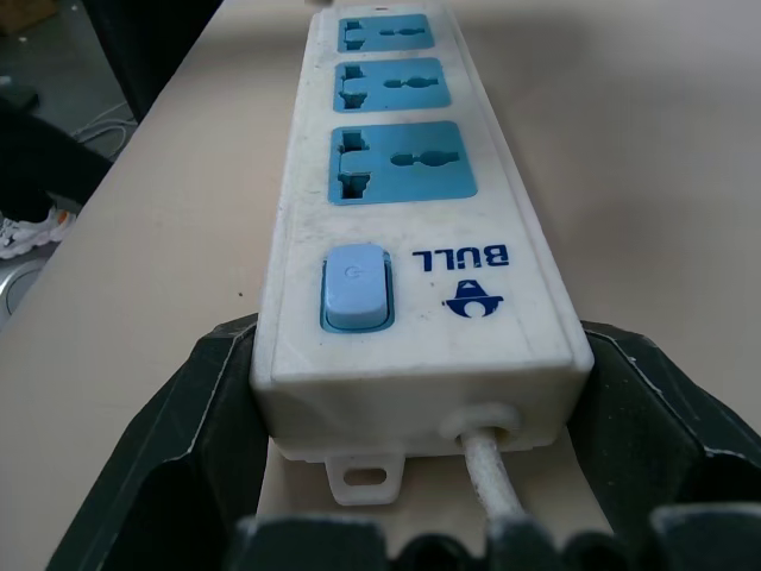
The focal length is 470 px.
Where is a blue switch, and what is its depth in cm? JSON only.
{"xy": [354, 290], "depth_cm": 8.0}
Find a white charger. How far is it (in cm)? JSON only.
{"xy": [419, 333], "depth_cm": 7.7}
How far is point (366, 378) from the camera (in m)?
0.07
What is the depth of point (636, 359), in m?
0.07
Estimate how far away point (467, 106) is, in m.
0.13
